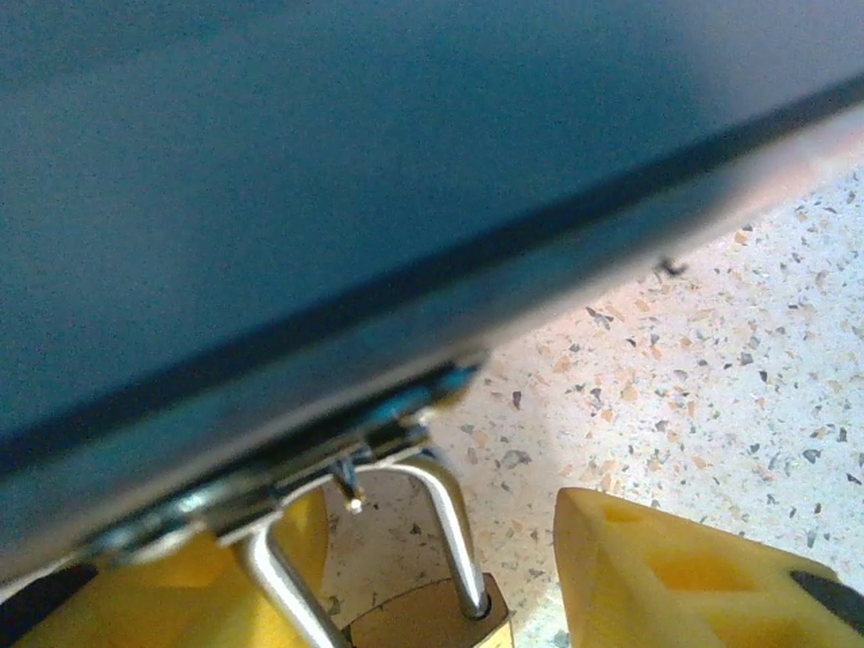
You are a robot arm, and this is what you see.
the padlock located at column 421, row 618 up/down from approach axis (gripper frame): Down by 0.4 centimeters.
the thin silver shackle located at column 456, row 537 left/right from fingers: Right by 0.2 centimeters.
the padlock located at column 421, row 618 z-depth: 8.0 centimeters.
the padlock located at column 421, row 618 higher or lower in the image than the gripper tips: Lower.
